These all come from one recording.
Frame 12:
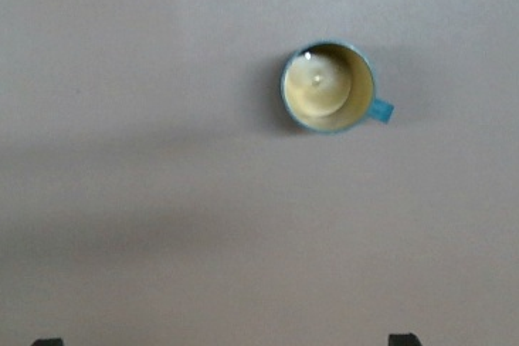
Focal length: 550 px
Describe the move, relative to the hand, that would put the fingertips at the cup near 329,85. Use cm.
right 8.1, up 7.2, forward 41.6
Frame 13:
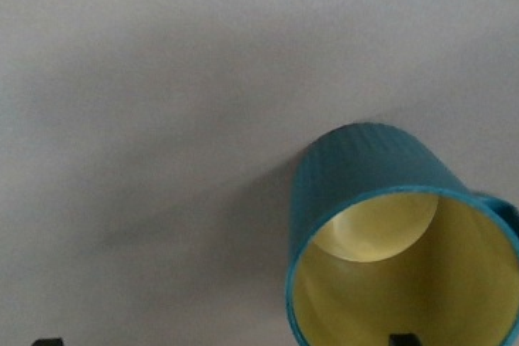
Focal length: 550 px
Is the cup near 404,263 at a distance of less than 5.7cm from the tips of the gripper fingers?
nope
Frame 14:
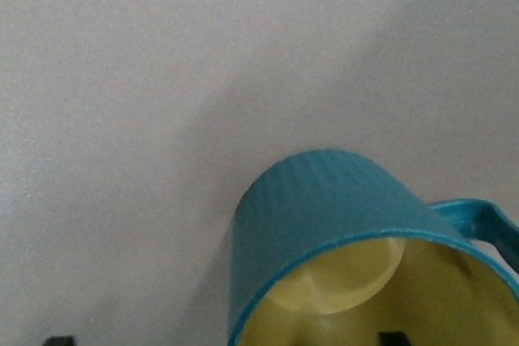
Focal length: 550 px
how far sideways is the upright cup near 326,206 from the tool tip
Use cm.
right 2.8
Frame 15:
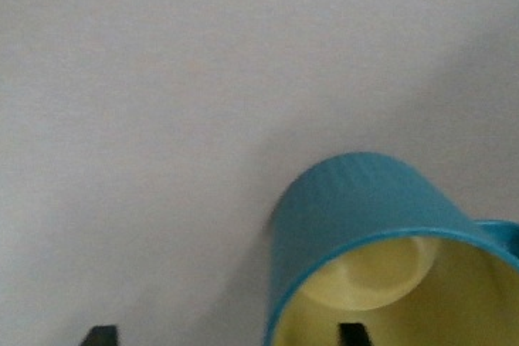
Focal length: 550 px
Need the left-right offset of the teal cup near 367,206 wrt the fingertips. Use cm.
right 4.1
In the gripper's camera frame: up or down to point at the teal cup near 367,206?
up
